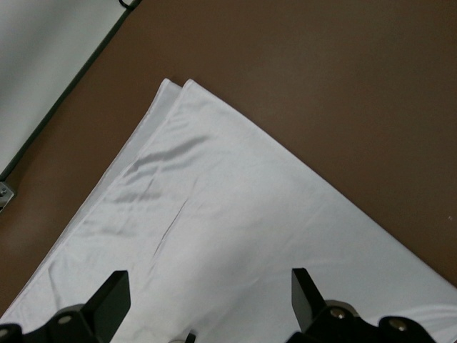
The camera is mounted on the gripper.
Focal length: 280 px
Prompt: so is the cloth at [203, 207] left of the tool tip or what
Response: Yes.

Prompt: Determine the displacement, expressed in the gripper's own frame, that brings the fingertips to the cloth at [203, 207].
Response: 3.7 centimetres to the left, 5.1 centimetres down, 36.9 centimetres forward.

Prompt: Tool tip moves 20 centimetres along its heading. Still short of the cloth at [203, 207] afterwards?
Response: Yes.

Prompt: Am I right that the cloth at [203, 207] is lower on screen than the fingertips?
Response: No.

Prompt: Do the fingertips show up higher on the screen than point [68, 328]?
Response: Yes.

